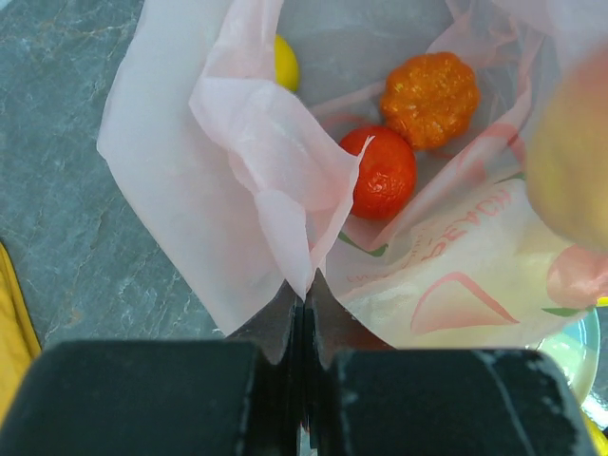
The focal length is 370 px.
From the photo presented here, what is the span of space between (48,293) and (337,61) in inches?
14.11

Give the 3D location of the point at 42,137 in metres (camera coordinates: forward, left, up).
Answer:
(0.360, 0.261, 0.090)

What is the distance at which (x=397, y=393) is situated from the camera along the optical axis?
0.103 ft

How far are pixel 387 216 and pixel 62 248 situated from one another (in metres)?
0.31

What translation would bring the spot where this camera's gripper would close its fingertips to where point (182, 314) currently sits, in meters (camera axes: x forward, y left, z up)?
(0.208, 0.120, -0.063)

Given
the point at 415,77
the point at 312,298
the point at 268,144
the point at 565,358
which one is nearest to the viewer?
the point at 312,298

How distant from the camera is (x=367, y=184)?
305 millimetres

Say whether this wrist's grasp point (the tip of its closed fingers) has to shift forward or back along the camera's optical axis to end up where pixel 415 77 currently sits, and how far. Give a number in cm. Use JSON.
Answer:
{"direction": "forward", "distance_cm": 15.4}

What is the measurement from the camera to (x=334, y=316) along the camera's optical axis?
0.10 metres

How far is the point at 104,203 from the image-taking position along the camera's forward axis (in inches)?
14.11

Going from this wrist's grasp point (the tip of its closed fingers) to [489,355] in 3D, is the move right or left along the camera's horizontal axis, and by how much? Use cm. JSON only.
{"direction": "right", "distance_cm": 1.8}

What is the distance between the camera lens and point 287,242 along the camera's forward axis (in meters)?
0.13

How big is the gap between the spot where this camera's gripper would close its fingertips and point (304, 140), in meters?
0.05

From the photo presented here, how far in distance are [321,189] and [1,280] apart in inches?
13.97

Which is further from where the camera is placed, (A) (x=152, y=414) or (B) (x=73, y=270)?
(B) (x=73, y=270)

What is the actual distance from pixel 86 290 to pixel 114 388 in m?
0.38

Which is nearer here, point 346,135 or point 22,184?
point 346,135

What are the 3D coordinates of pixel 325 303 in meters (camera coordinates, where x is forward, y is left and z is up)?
(0.106, -0.005, -0.021)

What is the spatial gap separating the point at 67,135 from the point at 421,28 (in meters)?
0.36

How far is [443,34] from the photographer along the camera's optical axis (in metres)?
0.35

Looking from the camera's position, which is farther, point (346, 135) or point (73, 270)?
point (73, 270)

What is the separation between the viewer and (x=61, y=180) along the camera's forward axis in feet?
1.18

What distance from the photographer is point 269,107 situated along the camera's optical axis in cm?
14.7

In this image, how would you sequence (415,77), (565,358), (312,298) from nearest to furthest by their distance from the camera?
(312,298) → (415,77) → (565,358)

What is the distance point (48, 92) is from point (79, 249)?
0.514ft

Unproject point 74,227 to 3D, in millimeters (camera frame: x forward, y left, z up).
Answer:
(358, 228, 2)

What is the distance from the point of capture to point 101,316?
0.36 m
